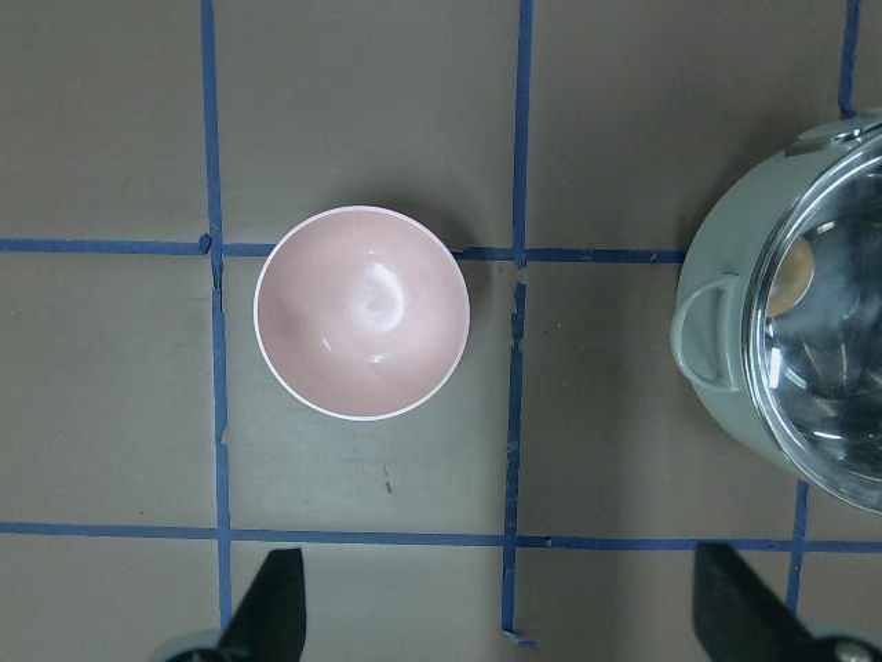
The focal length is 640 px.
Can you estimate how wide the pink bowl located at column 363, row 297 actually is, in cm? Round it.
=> 15 centimetres.
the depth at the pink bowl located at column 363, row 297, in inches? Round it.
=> 20 inches.
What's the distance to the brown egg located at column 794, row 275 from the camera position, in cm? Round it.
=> 43 centimetres.
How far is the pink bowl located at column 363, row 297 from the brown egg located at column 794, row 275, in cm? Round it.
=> 31 centimetres.
